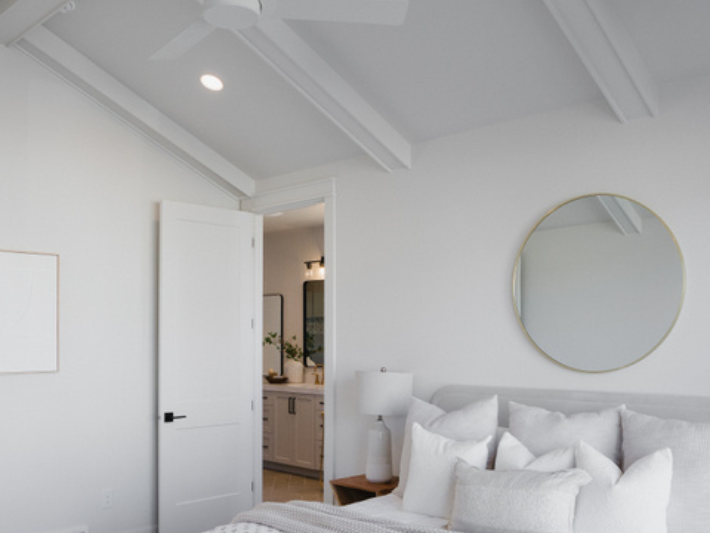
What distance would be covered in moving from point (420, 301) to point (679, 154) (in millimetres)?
1607

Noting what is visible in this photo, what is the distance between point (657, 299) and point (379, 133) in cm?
175

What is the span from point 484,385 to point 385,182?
54.2 inches

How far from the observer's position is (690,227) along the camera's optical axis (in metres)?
3.42

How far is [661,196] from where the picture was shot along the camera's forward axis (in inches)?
138

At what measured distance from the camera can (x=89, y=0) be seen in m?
4.04

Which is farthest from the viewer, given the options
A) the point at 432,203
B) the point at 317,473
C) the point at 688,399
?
the point at 317,473

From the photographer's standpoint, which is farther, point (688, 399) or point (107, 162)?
point (107, 162)

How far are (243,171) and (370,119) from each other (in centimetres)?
140

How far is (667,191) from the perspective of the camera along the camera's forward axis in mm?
3498

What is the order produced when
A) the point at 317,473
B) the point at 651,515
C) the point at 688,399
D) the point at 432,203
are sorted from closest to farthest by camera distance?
the point at 651,515 → the point at 688,399 → the point at 432,203 → the point at 317,473

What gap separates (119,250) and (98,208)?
295mm

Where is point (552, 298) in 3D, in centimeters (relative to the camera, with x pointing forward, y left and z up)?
(384, -99, -17)

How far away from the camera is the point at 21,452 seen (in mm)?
4319

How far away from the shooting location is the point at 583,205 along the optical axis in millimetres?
3770

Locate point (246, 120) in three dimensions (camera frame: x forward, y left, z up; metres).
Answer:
(4.74, 0.67, 0.88)

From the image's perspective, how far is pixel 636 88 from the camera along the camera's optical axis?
3.39 m

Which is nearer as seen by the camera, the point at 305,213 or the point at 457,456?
the point at 457,456

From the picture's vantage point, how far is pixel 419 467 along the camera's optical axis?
3.39 metres

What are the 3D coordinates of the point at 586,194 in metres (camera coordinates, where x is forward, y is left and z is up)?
(3.76, -1.12, 0.34)

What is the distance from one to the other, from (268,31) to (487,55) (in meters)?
1.03

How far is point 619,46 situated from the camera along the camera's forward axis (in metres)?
3.21
